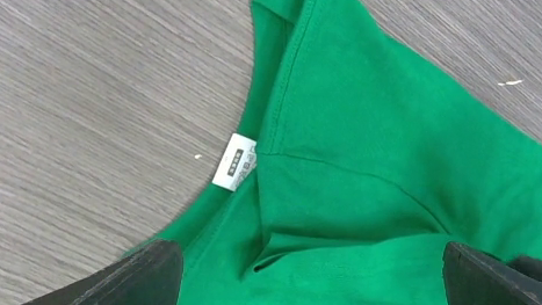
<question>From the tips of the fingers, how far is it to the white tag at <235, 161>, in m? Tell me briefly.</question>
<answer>The gap from the gripper tips to the white tag at <235, 161> is around 0.119m.</answer>
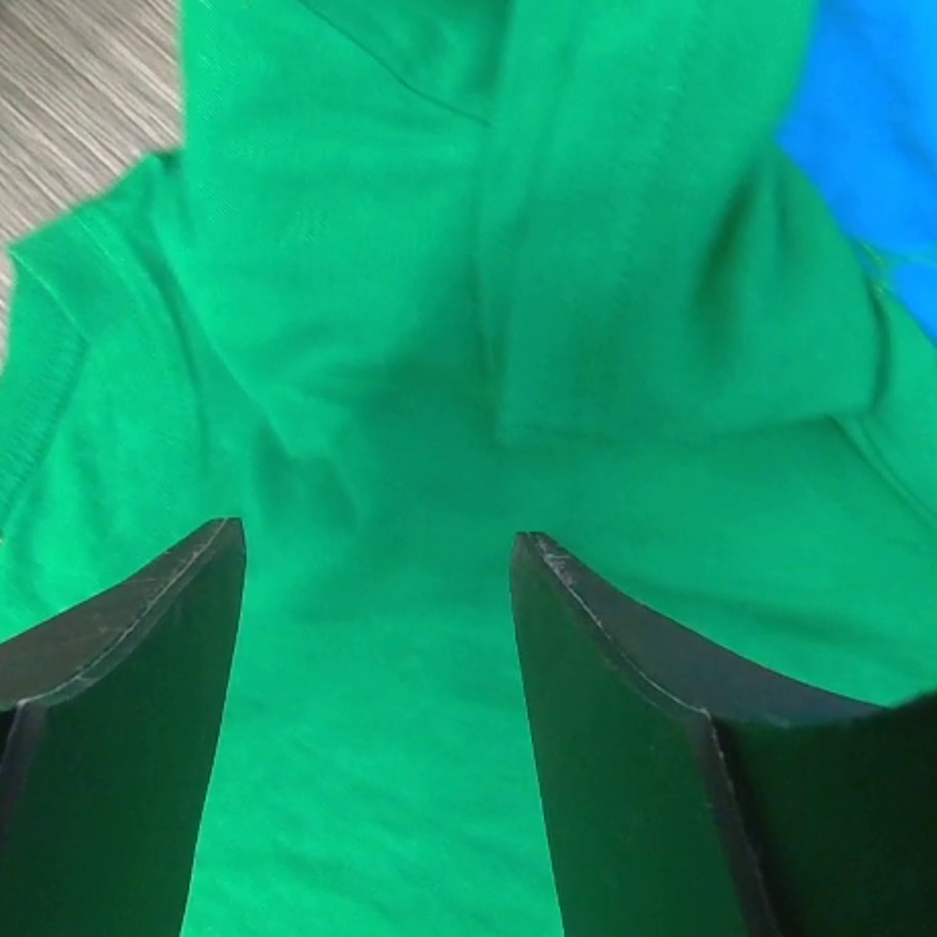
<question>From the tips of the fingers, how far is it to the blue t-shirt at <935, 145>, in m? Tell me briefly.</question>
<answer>The gap from the gripper tips to the blue t-shirt at <935, 145> is around 0.130m.</answer>
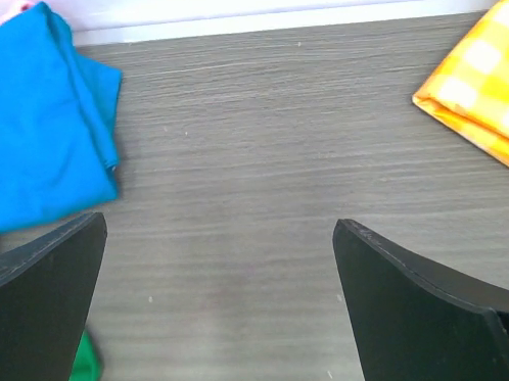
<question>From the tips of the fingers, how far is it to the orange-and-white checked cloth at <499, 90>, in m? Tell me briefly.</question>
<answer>The gap from the gripper tips to the orange-and-white checked cloth at <499, 90> is around 0.314m.</answer>
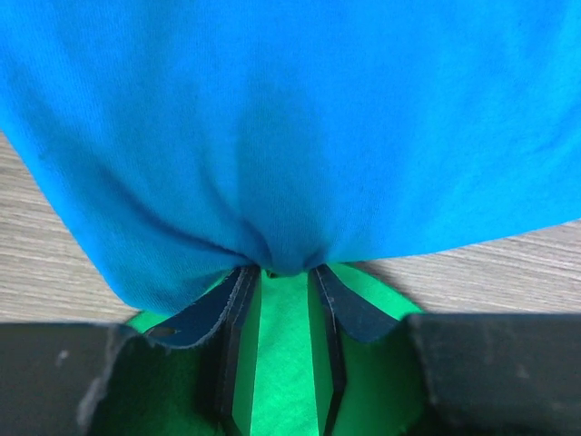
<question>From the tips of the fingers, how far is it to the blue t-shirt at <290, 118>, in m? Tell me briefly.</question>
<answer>The gap from the gripper tips to the blue t-shirt at <290, 118> is around 0.061m.</answer>
